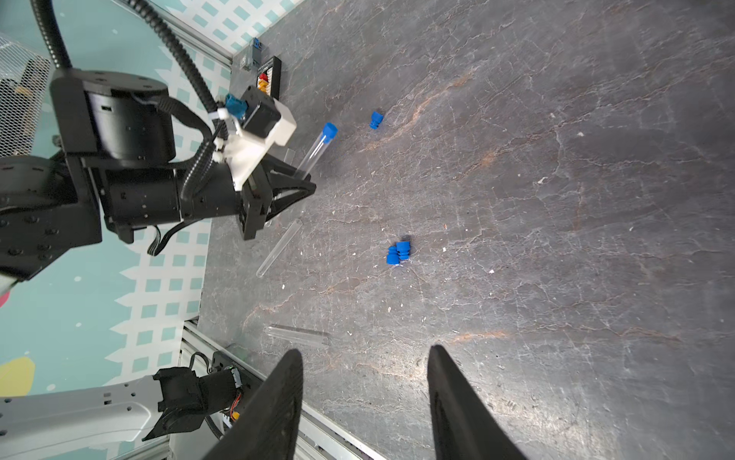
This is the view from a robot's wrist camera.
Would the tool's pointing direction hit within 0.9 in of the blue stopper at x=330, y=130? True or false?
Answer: False.
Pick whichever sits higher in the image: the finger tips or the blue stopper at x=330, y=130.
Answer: The blue stopper at x=330, y=130.
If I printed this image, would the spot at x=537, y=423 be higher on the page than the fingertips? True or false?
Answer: False.
